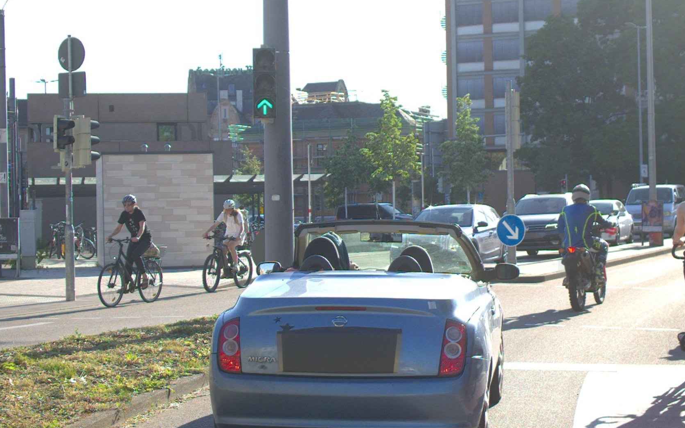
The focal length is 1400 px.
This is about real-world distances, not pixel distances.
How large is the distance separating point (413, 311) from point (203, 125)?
65311 millimetres

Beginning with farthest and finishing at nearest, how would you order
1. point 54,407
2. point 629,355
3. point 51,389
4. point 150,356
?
1. point 629,355
2. point 150,356
3. point 51,389
4. point 54,407

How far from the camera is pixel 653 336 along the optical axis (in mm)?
16066

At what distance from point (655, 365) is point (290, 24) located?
5825 mm

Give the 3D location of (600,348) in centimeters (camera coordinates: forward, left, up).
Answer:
(1473, -271, -141)

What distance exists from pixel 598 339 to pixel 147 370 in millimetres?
5989

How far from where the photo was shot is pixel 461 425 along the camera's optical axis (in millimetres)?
7651

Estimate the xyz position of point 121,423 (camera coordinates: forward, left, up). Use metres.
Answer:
(9.39, 1.48, -1.39)

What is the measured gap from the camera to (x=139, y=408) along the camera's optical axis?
9.68 meters

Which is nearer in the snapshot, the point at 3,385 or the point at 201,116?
the point at 3,385

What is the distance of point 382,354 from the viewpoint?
7826 millimetres

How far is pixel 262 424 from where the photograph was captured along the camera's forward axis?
770cm

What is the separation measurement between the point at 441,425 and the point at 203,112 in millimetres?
65547

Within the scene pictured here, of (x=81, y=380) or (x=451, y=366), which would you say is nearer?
(x=451, y=366)

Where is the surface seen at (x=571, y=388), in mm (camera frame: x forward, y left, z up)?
(11707, -1913, -1451)

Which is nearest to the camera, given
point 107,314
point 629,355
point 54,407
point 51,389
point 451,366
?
point 451,366

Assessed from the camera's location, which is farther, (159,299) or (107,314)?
(159,299)

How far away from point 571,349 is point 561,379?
8.33 ft

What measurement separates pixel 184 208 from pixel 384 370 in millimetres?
26976

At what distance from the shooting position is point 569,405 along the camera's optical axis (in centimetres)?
1080

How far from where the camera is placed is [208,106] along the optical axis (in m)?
72.5

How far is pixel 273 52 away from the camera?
1588 cm

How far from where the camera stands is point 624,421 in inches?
387
